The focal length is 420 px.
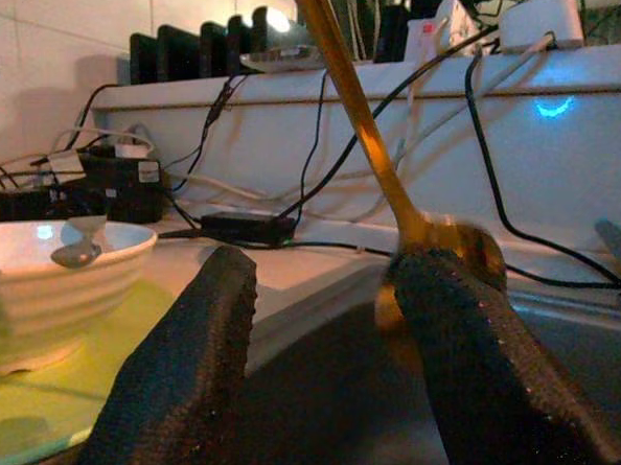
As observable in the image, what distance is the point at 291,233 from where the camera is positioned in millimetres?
583

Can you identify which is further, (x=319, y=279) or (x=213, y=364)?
(x=319, y=279)

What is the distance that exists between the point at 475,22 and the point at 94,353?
511 millimetres

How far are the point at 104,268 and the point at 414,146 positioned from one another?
399 mm

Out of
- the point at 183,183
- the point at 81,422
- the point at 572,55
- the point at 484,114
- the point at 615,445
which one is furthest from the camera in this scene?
the point at 183,183

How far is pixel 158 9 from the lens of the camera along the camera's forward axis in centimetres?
91.0

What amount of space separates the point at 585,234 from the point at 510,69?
0.601 ft

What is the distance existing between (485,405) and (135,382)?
5.3cm

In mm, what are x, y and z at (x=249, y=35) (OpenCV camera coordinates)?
(-101, -325, 686)

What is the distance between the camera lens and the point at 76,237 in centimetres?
28.8

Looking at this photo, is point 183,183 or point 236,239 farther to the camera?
point 183,183

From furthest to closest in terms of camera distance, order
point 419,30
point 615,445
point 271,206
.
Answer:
point 271,206
point 419,30
point 615,445

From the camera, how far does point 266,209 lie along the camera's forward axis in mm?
626

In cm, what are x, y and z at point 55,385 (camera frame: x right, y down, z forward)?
(-12.8, 7.7, 20.9)

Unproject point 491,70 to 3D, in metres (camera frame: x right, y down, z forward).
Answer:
(0.182, -0.163, 0.422)

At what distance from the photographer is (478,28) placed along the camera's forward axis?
0.490 m

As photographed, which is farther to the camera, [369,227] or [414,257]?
[369,227]

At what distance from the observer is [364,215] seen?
56.2 centimetres

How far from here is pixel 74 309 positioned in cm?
20.4

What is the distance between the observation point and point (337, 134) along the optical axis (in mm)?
539

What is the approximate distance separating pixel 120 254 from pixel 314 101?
1.310 feet

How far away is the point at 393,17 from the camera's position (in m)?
0.555

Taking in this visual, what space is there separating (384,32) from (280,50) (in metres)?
0.148
